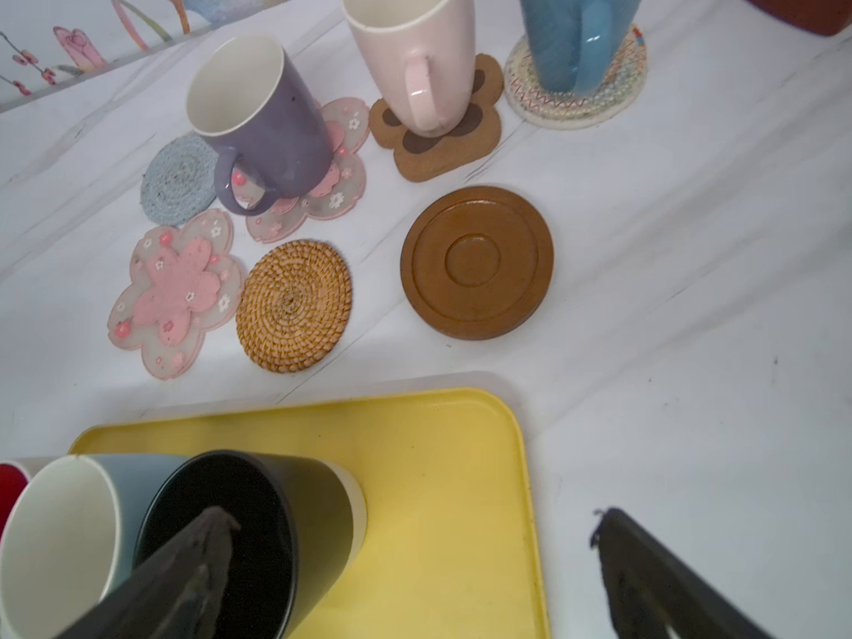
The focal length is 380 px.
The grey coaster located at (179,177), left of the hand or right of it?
Left
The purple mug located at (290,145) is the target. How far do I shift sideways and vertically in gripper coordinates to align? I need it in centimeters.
Left by 8.8 centimeters; up by 6.7 centimeters
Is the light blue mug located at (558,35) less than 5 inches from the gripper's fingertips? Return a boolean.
False
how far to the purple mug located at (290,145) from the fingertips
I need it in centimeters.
Approximately 27.8 centimeters
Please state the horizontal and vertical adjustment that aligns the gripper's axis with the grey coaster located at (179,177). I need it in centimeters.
Left by 23.4 centimeters; up by 3.2 centimeters
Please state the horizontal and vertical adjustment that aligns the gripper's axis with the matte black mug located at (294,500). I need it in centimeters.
Left by 4.9 centimeters; down by 5.7 centimeters
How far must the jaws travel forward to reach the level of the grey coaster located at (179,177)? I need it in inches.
Approximately 13.8 inches
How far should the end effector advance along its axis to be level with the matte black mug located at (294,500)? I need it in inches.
Approximately 2.1 inches
